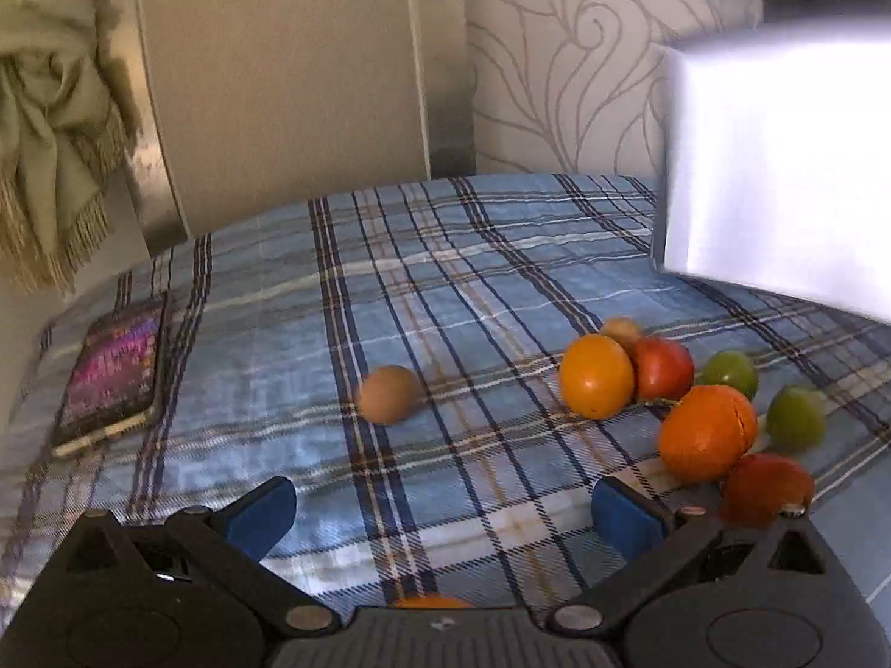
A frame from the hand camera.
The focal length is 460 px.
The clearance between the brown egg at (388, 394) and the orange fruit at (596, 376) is 5.7 centimeters.
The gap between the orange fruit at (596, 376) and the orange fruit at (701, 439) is 2.3 centimeters.
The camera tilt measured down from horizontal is 34 degrees.
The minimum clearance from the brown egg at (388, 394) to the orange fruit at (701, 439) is 9.6 centimeters.
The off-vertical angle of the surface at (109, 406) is 89 degrees.
